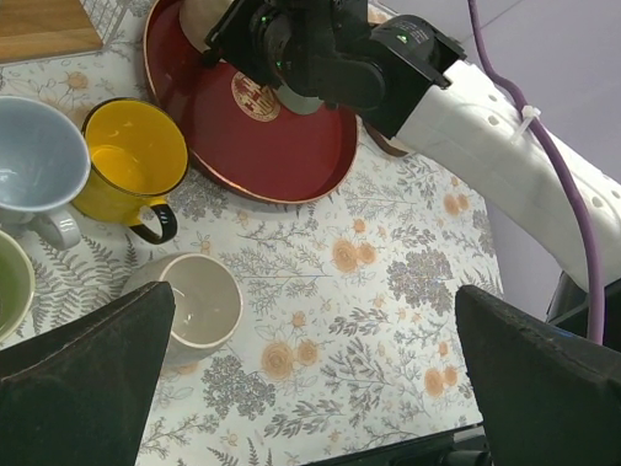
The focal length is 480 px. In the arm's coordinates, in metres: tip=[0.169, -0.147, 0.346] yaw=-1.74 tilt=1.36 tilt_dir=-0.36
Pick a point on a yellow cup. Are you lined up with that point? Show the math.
Yellow cup: at (137, 146)
Where the gripper would land, going straight down: (45, 383)
Gap right in the picture ≈ 0.026 m
Gap up in the picture ≈ 0.215 m
Picture right, in the arm's axes = (cos(yaw), sin(yaw)) = (cos(-1.74), sin(-1.74)) = (-0.168, -0.986)
Picture up, in the arm's axes = (-sin(yaw), cos(yaw)) = (0.986, -0.168)
Move = gap right * picture right + gap up * picture up = 0.026 * (-0.168, -0.986) + 0.215 * (0.986, -0.168) = (0.208, -0.062) m
New position = tip + move = (0.169, -0.147) + (0.208, -0.062) = (0.377, -0.209) m
Distance to move = sqrt(0.208^2 + (-0.062)^2) = 0.217 m
Lined up (within 0.02 m)? 0.217 >= 0.02, so no
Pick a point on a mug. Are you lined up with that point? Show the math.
Mug: at (16, 154)
Where the gripper would land, going straight down: (45, 383)
Gap right in the picture ≈ -0.066 m
Gap up in the picture ≈ 0.161 m
Picture right, in the arm's axes = (cos(yaw), sin(yaw)) = (cos(-1.74), sin(-1.74)) = (-0.168, -0.986)
Picture up, in the arm's axes = (-sin(yaw), cos(yaw)) = (0.986, -0.168)
Move = gap right * picture right + gap up * picture up = -0.066 * (-0.168, -0.986) + 0.161 * (0.986, -0.168) = (0.170, 0.038) m
New position = tip + move = (0.169, -0.147) + (0.170, 0.038) = (0.339, -0.109) m
Distance to move = sqrt(0.170^2 + 0.038^2) = 0.174 m
Lined up (within 0.02 m)? 0.174 >= 0.02, so no
